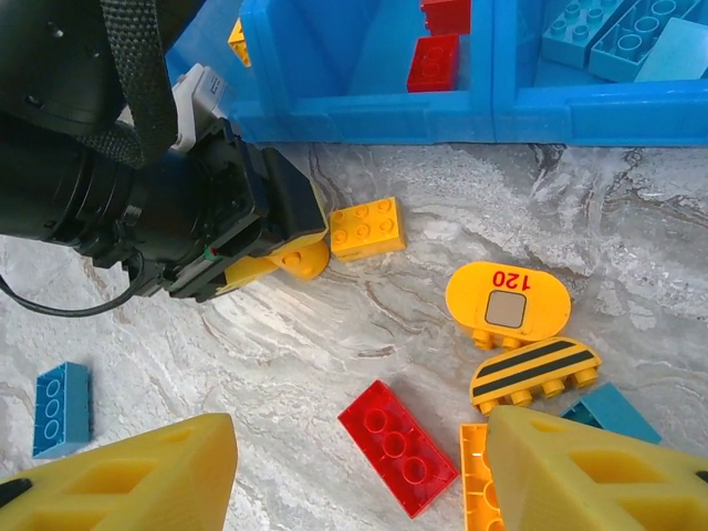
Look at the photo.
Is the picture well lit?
Yes, the surface and the blocks are brightly and fairly evenly lit.

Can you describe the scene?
Colorful toy building blocks lie scattered on a grey marbled surface, with blue bins holding more blocks along the top. A black robotic arm with a gripper reaches in from the upper left. Two yellow gripper fingers show at the bottom edge.

From where this photo was taken, how far away is the point at (345, 346)?
28.2cm.

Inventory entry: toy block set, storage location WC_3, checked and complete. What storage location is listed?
The listed storage location is WC_3.

Identify the one closer to the camera: the blue bin near (376, 116) or the point at (199, 68).
The point at (199, 68).

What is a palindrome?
A palindrome is a word or phrase that reads the same forwards and backwards.

Determine the distance from the blue bin near (376, 116) to the point at (69, 272).
33.5cm.

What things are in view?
Toy blocks, blue bins, a black robotic arm, yellow gripper fingers

Tell me which of the point at (374, 207) and the point at (586, 488) is more distant from the lens.
The point at (374, 207).

